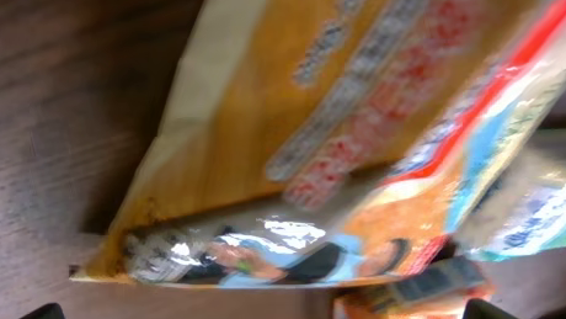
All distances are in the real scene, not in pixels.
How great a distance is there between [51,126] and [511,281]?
273 millimetres

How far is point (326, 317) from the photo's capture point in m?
0.209

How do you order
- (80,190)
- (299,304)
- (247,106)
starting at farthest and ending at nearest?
(299,304) → (80,190) → (247,106)

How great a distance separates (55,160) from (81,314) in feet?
0.245

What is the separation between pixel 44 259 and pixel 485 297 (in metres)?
0.188

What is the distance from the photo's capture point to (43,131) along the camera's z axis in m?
0.098

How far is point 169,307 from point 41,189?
0.254 ft

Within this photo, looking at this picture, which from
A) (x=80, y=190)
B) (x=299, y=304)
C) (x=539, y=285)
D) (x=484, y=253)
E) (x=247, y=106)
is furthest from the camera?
(x=539, y=285)

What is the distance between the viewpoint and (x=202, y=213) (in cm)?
9.1

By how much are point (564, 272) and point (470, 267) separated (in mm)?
131

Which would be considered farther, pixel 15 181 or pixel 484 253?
pixel 484 253

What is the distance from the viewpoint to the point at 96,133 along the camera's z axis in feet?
0.337

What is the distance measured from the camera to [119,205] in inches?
4.72

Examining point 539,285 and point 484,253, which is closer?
point 484,253

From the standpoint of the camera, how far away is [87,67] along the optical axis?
92 mm

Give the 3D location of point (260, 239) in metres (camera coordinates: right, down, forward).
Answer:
(-0.005, 0.019, 0.093)

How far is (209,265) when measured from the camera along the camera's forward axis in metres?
0.097

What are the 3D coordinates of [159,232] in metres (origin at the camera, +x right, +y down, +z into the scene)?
(-0.029, 0.017, 0.093)

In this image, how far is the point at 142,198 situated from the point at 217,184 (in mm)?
20

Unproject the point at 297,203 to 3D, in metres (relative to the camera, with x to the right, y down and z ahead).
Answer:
(0.003, 0.010, 0.089)

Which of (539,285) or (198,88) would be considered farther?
(539,285)

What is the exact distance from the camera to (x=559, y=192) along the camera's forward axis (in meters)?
0.145

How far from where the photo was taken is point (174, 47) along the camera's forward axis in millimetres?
96
